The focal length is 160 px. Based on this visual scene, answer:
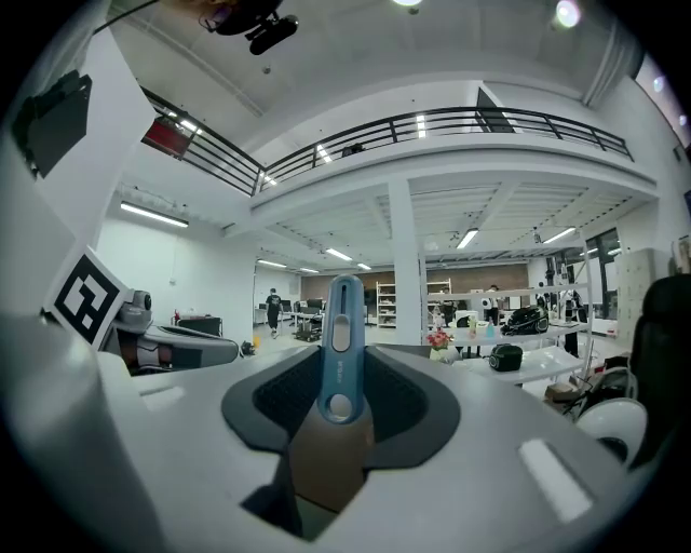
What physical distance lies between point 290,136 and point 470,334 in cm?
640.8

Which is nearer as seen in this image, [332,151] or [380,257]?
[332,151]

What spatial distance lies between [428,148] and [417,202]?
104.9 cm

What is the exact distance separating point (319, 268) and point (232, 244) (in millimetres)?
2887

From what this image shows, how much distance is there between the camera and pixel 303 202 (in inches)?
77.71

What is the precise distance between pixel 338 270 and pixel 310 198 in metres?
3.884

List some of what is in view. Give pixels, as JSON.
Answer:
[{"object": "utility knife", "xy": [341, 329]}]

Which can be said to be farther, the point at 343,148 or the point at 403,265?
the point at 343,148

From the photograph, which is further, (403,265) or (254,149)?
(254,149)

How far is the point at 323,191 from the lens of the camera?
1.864 metres

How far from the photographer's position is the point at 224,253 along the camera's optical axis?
3171 mm

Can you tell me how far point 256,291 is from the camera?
5.313 m

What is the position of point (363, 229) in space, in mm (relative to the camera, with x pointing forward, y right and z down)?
(3432, 386, -918)

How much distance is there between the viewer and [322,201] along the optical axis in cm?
192.4

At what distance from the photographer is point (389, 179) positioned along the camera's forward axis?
154.1cm

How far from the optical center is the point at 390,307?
5851mm

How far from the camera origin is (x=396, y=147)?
1443mm

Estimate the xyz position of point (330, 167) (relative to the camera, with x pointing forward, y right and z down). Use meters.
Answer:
(1.757, -0.173, -1.249)
